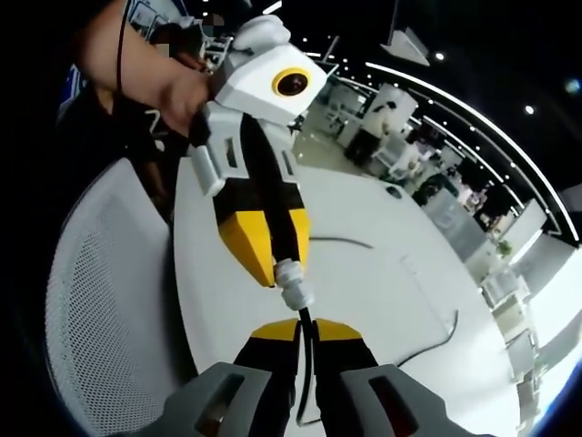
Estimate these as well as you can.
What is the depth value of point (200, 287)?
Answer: 26.0 cm
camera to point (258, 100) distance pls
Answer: 11.8 cm
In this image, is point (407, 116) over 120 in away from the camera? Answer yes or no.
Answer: yes
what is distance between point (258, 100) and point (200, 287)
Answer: 26.5 cm
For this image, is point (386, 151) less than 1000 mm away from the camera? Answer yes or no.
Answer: no
